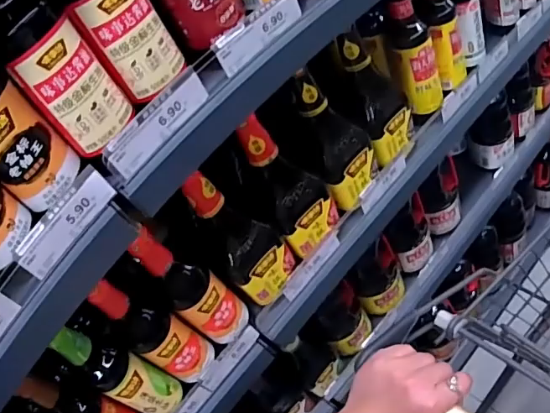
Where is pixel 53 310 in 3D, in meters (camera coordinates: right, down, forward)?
(-0.198, 0.084, 0.416)

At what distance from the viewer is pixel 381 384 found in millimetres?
424

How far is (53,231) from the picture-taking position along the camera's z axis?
40.2 cm

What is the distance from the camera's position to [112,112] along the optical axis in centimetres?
41.5

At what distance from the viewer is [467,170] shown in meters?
1.09

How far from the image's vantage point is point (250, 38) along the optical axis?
0.46 meters

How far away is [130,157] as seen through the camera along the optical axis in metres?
0.43

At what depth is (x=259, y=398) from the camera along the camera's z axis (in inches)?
31.68

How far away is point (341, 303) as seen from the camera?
2.861 feet

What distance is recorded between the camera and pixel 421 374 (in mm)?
414
